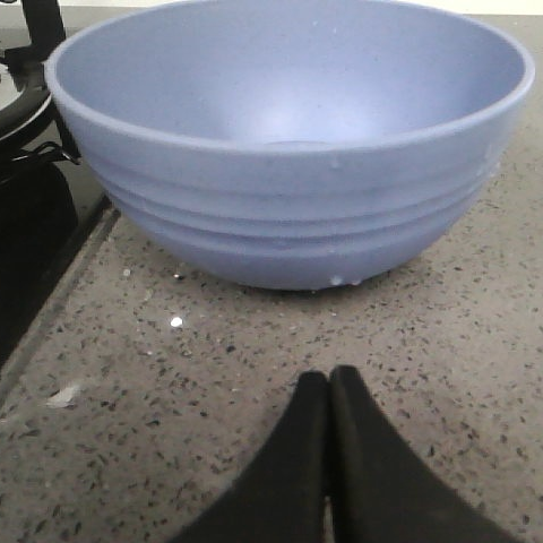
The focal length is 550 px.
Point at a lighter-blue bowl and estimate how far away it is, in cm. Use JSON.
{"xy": [203, 96], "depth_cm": 24.3}
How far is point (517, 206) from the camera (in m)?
0.247
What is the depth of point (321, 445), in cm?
8.5
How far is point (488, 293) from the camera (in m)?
0.199
